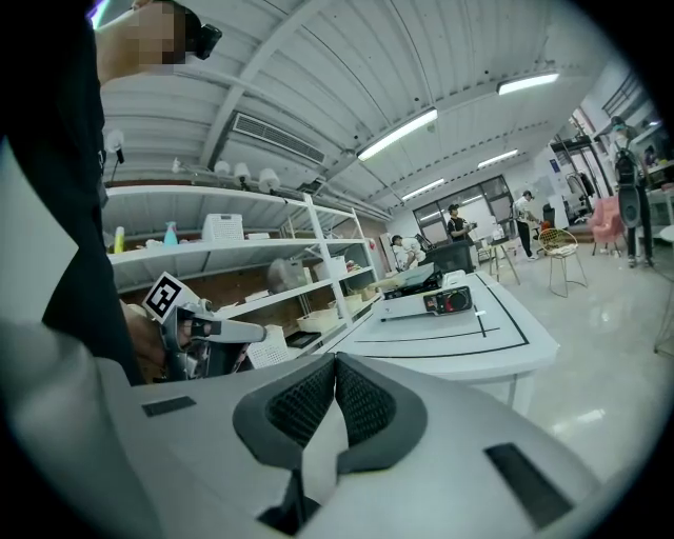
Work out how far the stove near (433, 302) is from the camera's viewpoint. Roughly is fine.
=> Roughly 419 millimetres.
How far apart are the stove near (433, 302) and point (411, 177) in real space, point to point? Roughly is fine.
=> Roughly 4004 millimetres.
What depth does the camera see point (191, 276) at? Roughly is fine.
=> Roughly 1093 millimetres.
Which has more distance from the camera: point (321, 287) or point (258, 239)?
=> Point (321, 287).
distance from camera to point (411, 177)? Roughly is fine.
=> Roughly 3278 millimetres.
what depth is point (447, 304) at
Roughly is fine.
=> Roughly 395 millimetres.
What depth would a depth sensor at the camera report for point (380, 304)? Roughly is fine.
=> Roughly 528 millimetres.
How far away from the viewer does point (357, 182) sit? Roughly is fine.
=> Roughly 3086 millimetres.
